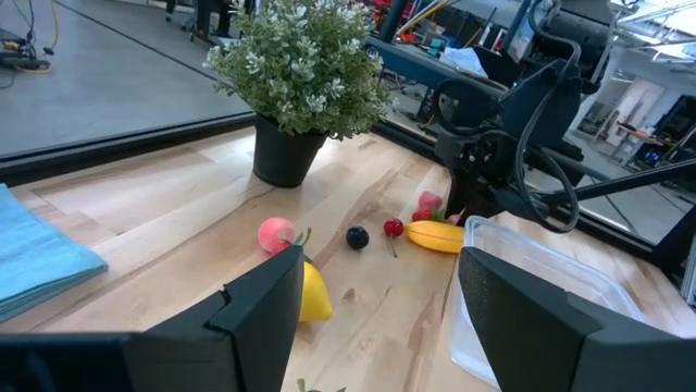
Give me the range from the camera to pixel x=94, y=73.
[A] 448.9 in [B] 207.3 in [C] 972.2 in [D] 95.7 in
D
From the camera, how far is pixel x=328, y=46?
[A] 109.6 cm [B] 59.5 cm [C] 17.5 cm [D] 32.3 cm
D
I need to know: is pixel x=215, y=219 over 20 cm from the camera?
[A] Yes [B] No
A
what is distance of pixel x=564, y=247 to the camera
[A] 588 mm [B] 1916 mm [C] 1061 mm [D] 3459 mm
A
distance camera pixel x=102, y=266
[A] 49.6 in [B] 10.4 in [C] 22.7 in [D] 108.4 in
B
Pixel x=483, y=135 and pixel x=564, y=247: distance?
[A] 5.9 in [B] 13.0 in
B
